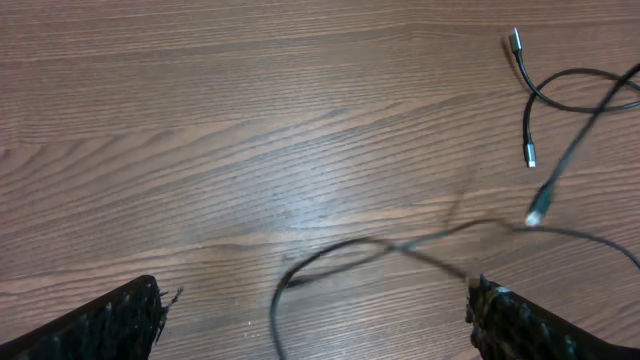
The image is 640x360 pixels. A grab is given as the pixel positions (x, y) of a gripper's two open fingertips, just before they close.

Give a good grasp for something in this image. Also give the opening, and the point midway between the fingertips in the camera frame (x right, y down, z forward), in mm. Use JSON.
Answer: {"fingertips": [[501, 62], [528, 57]], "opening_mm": 42, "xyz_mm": [252, -157, 418]}

